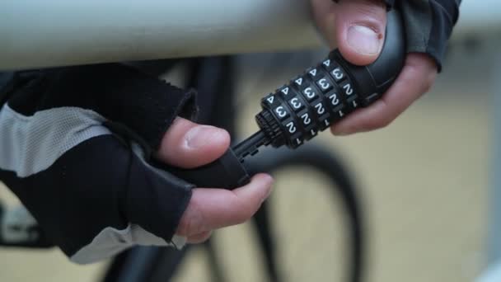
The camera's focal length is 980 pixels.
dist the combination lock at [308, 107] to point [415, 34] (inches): 2.5
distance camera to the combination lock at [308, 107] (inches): 17.3
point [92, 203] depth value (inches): 17.0
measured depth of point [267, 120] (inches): 17.3
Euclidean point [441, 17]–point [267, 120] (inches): 3.8
